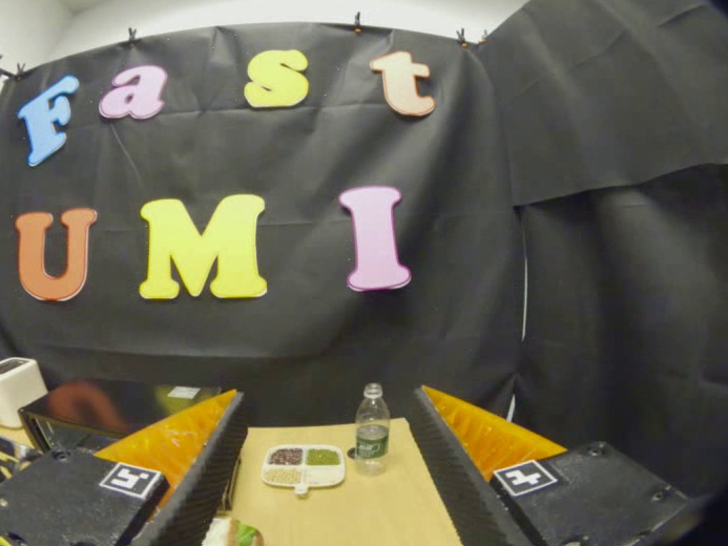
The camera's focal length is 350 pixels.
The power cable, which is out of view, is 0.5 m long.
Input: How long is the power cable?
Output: The power cable is 0.5 m long.
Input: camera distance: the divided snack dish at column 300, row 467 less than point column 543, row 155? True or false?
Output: True.
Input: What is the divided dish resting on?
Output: A light wood-coloured table.
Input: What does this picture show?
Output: Two gripper fingers with orange sides reach toward a table holding a clear bottle and a divided dish, in front of a black cloth backdrop with colourful letters on it.
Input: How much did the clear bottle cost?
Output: Can't tell from the photo.
